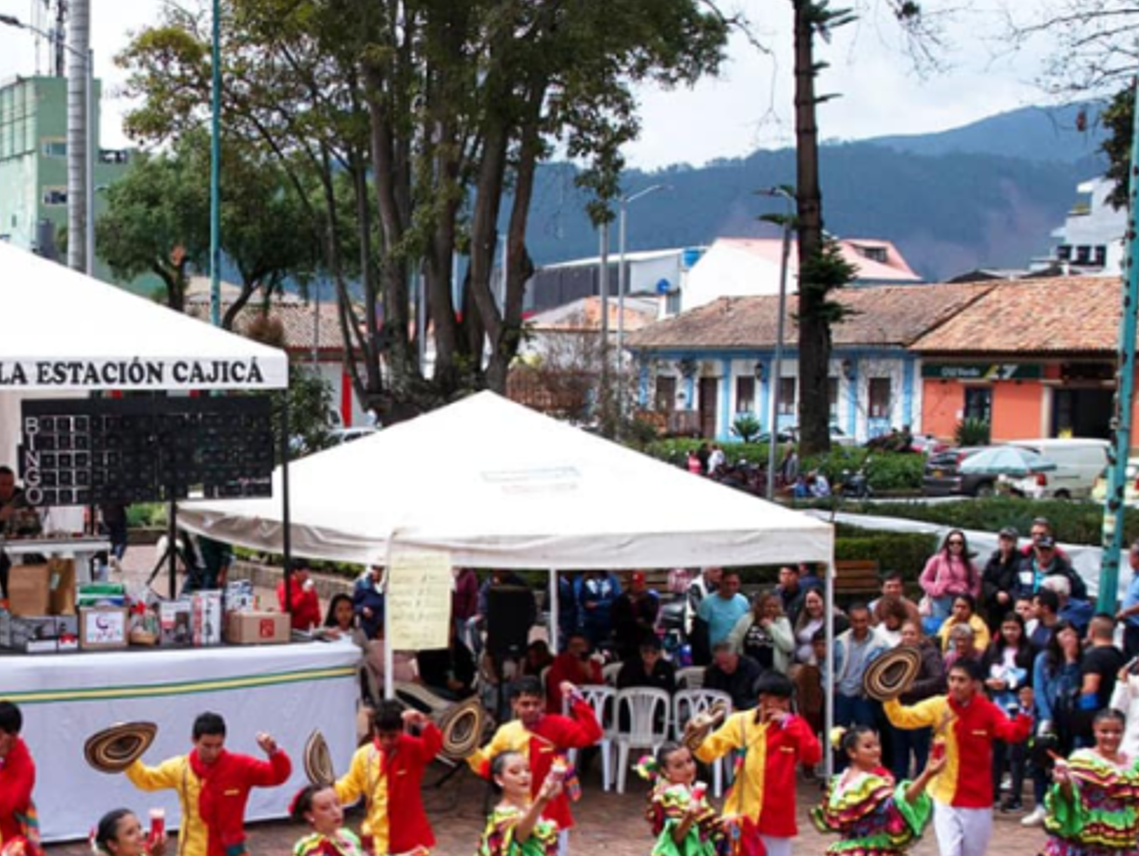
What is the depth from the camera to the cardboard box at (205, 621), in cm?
1289.8
